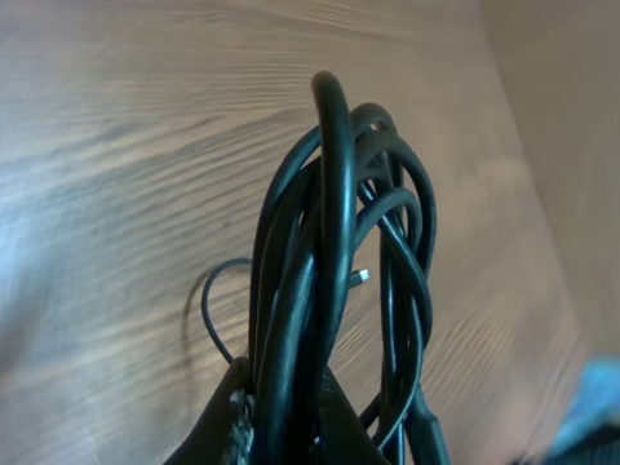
depth to pixel (x=79, y=80): 25.5 centimetres
pixel (x=357, y=67) camera range: 47.6 centimetres
pixel (x=566, y=149) or pixel (x=127, y=78) farther away: pixel (x=566, y=149)
pixel (x=481, y=190) depth from viewpoint: 64.3 centimetres
depth to pixel (x=145, y=362): 25.1 centimetres
depth to pixel (x=171, y=175): 28.8 centimetres
